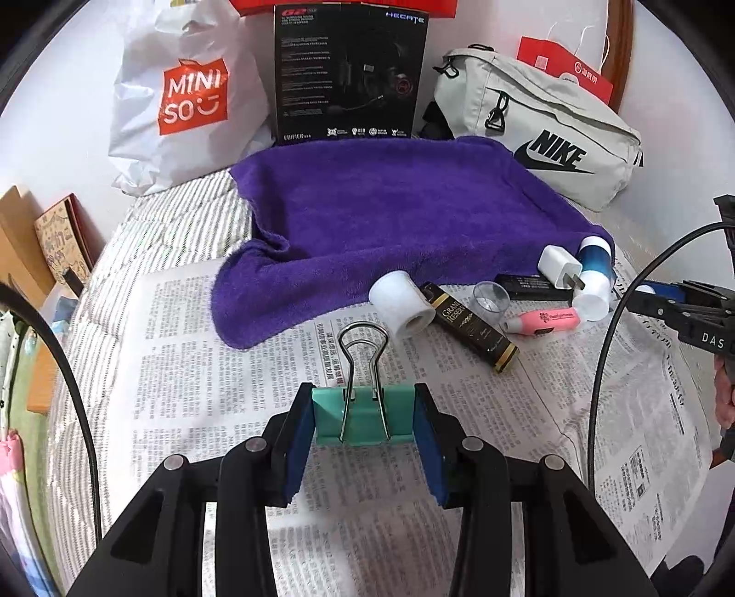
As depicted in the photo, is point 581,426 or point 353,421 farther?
point 581,426

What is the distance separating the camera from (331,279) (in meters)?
0.160

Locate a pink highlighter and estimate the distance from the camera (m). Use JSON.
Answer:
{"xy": [541, 320], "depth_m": 0.172}

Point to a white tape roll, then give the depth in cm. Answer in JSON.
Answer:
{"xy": [402, 302], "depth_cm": 15.7}

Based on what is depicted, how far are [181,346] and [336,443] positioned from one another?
0.122m

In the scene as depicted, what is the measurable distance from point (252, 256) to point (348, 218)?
111 mm

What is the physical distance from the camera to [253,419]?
135 mm

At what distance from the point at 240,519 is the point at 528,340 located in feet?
0.641

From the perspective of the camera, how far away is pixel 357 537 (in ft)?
0.328

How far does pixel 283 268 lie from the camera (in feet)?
0.492

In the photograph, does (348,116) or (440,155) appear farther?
(348,116)

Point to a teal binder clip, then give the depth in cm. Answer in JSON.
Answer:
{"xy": [363, 415], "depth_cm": 10.6}

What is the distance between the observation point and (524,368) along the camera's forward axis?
16.1cm

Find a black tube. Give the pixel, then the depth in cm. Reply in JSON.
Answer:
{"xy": [472, 323], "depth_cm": 17.0}

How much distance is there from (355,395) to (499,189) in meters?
0.326

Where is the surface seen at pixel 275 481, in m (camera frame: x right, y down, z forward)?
(-0.023, 0.043, 0.063)

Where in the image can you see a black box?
(348, 73)

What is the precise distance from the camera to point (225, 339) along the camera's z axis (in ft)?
0.506

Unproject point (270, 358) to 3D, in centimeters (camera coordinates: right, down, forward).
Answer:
(-5.4, 2.3, 15.9)

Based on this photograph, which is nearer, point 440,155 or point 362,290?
point 362,290

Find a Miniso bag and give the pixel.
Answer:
(184, 96)

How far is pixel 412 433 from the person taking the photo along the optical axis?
10.8cm

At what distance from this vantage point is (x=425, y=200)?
0.263 m
